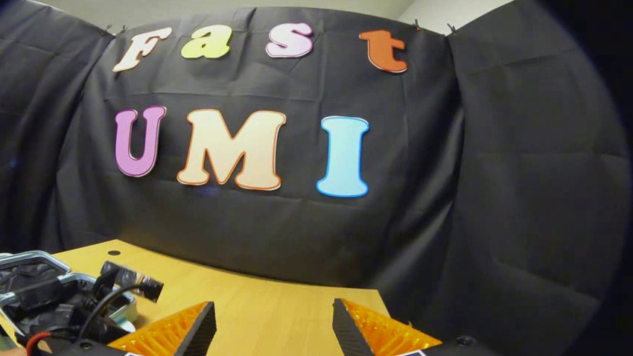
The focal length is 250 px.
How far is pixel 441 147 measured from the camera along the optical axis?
2.789 feet

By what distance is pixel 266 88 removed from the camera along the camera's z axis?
0.826 m

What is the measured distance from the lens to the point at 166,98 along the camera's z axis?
76.9 centimetres

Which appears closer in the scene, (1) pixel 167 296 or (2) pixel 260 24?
(1) pixel 167 296

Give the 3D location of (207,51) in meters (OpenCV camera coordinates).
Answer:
(-0.438, -0.645, 0.823)

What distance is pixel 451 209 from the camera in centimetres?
84.2

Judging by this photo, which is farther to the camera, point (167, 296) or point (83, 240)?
point (83, 240)

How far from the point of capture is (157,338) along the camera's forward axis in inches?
2.88

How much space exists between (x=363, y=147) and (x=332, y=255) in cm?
43.4

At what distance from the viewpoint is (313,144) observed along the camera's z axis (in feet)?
2.681

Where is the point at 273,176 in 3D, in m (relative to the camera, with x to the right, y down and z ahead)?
(-0.143, -0.005, 0.790)

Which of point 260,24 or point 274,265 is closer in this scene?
point 274,265

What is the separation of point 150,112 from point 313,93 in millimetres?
632

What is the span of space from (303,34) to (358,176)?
72.9 cm

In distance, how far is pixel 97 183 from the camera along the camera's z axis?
0.703 m

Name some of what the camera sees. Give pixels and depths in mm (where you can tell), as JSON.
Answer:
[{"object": "suitcase", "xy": [23, 274]}, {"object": "counter", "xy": [277, 341], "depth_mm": 410}]

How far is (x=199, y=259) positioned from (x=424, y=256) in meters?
0.861

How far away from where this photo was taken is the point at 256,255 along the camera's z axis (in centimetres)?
76.4
